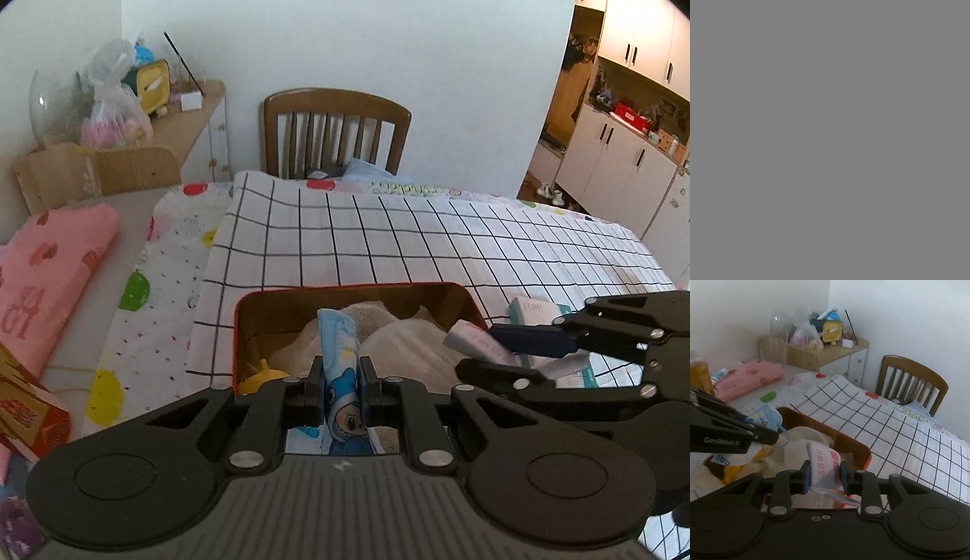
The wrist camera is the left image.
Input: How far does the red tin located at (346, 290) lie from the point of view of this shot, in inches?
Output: From where the picture was taken, the red tin located at (346, 290) is about 9.4 inches away.
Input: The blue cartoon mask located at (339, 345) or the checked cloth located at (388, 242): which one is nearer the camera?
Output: Checking the blue cartoon mask located at (339, 345) against the checked cloth located at (388, 242), the one with less depth is the blue cartoon mask.
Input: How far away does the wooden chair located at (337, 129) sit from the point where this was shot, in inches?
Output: Measured from the camera, the wooden chair located at (337, 129) is 38.0 inches away.
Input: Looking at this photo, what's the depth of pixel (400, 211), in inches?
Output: Relative to the camera, pixel (400, 211) sits at a depth of 16.9 inches.
